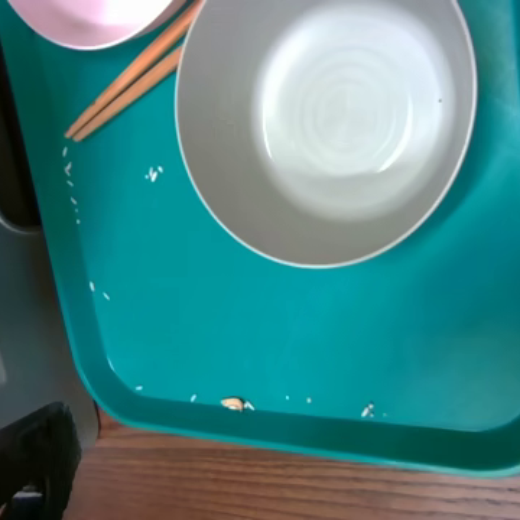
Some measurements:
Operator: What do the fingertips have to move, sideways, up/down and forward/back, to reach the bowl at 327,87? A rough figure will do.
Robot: 1 cm to the right / 5 cm up / 15 cm forward.
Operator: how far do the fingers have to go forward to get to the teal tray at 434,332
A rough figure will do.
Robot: 11 cm.
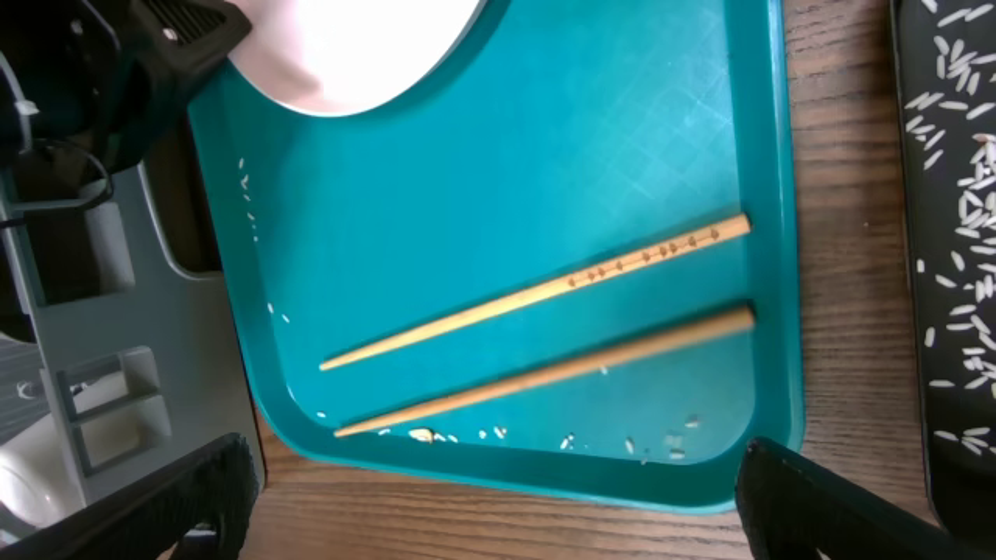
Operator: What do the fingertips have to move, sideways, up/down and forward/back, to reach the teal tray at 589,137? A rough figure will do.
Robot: 4 cm to the right / 4 cm up / 14 cm forward.
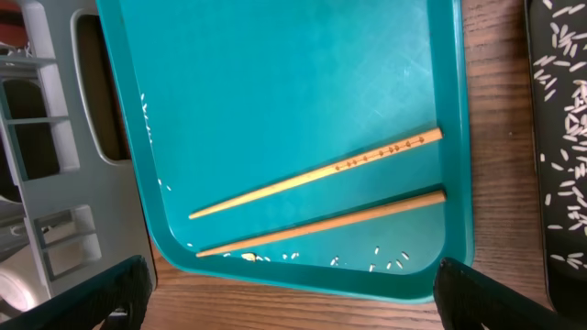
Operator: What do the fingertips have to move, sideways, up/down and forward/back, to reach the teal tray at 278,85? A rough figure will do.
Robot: 1 cm to the left / 3 cm up / 16 cm forward.
